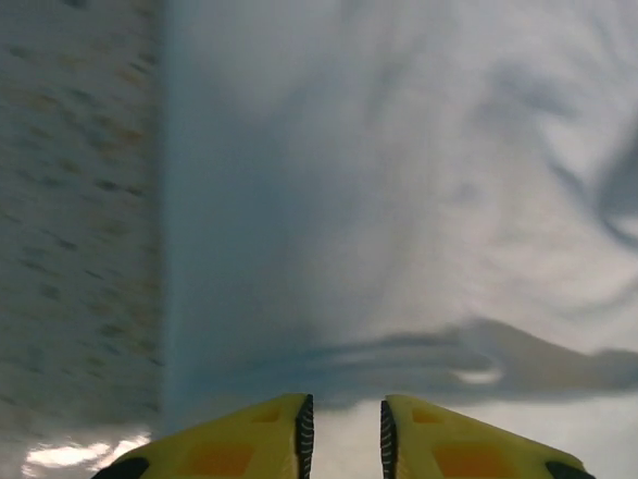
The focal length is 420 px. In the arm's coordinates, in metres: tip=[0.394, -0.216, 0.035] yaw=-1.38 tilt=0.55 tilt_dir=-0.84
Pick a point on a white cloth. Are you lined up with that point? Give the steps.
White cloth: at (401, 179)
Going straight down, the gripper lands at: (307, 374)
Offset right in the image: about 0.027 m
Offset up in the image: about 0.051 m
Image right, in the arm's axes = (cos(yaw), sin(yaw)) = (cos(-1.38), sin(-1.38)) = (0.190, -0.982)
Image up, in the arm's axes = (-sin(yaw), cos(yaw)) = (0.982, 0.190)
Move = offset right * image right + offset up * image up = 0.027 * (0.190, -0.982) + 0.051 * (0.982, 0.190) = (0.055, -0.017) m
Goal = tip + move = (0.394, -0.216) + (0.055, -0.017) = (0.449, -0.233) m
Distance to move = sqrt(0.055^2 + (-0.017)^2) = 0.058 m
Lined up (within 0.02 m)? 0.058 >= 0.02, so no
